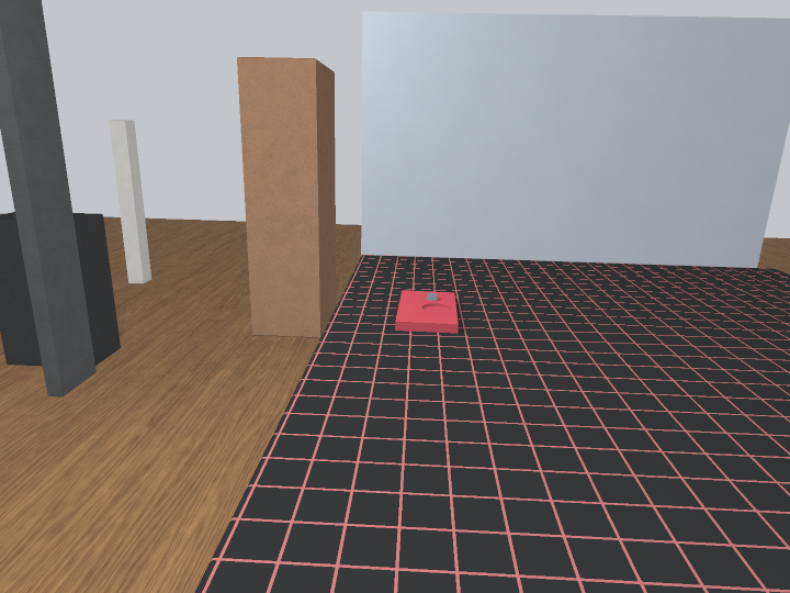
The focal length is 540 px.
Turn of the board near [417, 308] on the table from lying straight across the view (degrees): 86 deg
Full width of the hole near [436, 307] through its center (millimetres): 46 mm
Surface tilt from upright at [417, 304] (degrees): 89 deg
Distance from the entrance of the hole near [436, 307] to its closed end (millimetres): 4 mm
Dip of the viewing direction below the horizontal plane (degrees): 17 deg
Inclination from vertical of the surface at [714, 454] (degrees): 90 deg
